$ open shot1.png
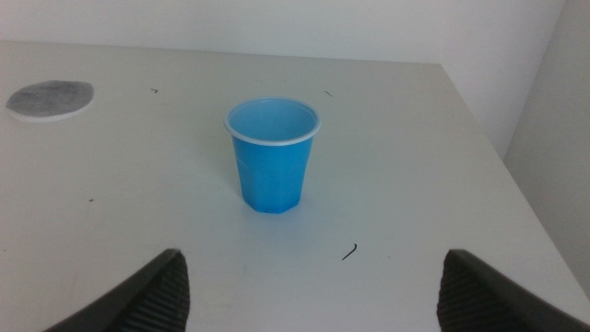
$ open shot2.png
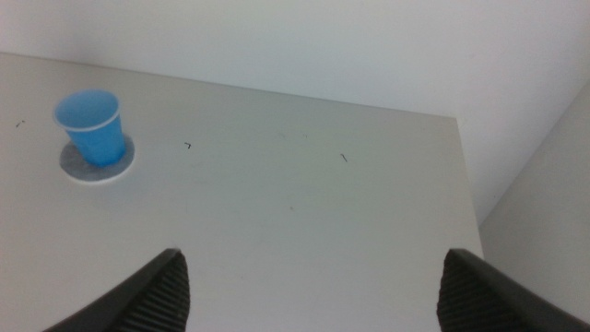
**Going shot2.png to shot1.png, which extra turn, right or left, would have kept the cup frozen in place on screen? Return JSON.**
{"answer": "right"}

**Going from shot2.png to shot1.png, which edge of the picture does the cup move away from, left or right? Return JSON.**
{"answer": "left"}

